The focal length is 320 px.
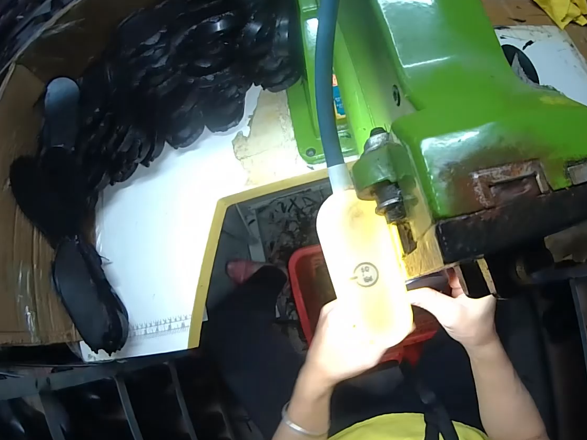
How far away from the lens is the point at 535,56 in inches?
17.41

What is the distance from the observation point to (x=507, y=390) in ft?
0.883

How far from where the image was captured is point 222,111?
495 millimetres

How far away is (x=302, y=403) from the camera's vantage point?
0.314m

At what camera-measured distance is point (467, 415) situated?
0.381 m

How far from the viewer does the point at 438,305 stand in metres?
0.264

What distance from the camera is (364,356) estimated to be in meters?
0.278

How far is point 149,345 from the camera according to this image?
45.8 cm
